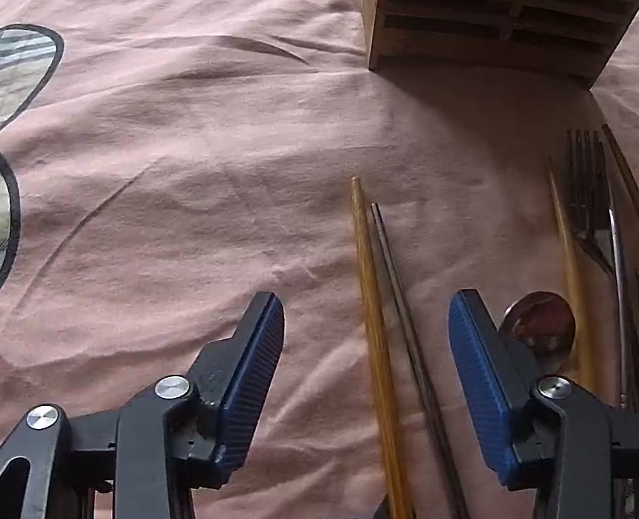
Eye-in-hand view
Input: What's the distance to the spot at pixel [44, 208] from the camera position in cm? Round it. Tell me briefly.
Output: The spot at pixel [44, 208] sits about 17 cm away.
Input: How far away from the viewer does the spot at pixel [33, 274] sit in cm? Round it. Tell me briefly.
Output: It's about 16 cm away.
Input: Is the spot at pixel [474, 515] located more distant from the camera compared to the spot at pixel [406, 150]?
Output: no
